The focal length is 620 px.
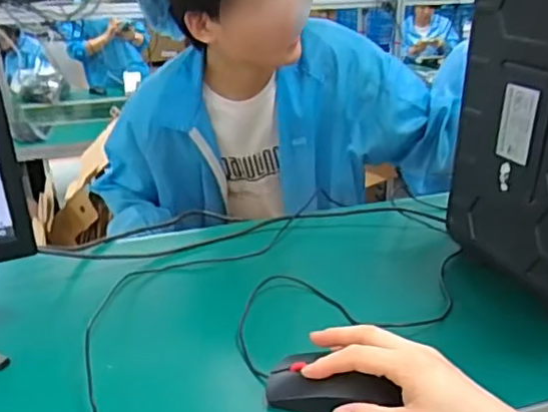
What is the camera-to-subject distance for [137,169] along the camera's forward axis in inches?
44.00

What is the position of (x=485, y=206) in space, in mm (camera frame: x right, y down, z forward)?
(191, 2, 557)

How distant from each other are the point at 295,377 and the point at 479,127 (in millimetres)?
285

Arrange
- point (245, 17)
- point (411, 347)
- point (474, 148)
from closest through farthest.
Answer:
point (411, 347), point (474, 148), point (245, 17)

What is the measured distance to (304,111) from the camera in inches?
40.99

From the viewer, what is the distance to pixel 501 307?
605mm

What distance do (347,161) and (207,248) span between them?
0.474m

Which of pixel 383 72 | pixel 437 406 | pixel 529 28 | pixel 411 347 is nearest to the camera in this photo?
pixel 437 406

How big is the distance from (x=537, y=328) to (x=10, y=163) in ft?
1.612

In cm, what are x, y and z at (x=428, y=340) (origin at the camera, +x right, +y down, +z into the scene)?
(17.3, 15.1, 67.3)

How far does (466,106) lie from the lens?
58.0 cm

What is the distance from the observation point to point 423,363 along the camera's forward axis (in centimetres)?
38.1

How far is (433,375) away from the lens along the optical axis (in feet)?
1.224

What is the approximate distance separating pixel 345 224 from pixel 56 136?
203.9 centimetres

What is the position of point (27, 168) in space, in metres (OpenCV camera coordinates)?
(-1.047, -0.143, 2.721)

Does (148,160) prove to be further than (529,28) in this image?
Yes

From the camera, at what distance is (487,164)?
0.551 metres

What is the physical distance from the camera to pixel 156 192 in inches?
44.77

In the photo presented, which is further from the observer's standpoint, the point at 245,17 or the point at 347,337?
the point at 245,17

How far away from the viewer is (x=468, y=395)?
0.360 metres

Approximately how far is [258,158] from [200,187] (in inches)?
4.85

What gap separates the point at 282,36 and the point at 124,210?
17.61 inches

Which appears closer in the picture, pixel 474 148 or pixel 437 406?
pixel 437 406
